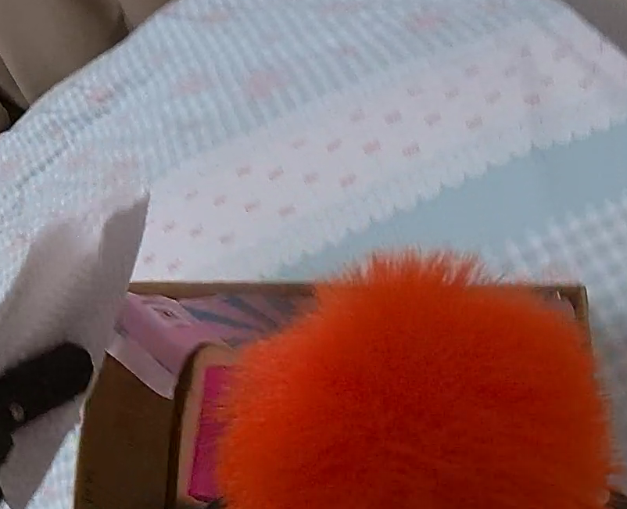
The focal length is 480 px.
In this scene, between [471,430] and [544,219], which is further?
[544,219]

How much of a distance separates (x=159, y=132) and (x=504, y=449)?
55.7 centimetres

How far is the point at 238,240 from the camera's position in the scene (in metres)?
0.43

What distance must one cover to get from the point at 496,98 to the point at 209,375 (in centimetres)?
33.8

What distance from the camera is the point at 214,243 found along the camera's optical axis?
0.43 m

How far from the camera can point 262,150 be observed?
0.47 metres

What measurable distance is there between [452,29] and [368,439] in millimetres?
501

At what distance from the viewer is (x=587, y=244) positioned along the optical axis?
0.31 meters

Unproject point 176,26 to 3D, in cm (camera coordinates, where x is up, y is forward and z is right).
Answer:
(31.8, 61.3, -20.9)

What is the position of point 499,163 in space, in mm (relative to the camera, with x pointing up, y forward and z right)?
(76, 367, 150)

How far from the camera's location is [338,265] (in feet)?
1.24

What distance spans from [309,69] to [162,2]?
43.0 centimetres

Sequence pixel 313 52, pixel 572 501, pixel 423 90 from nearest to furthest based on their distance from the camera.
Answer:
pixel 572 501
pixel 423 90
pixel 313 52

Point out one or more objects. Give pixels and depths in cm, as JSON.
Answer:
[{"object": "box", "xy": [128, 435], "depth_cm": 31.8}, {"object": "fluffy orange pom-pom", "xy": [418, 450], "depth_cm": 5.7}]

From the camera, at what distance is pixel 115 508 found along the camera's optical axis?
11.38 inches

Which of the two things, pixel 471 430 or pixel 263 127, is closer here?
pixel 471 430

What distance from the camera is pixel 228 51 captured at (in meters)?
0.56

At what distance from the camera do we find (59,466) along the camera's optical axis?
1.301 feet
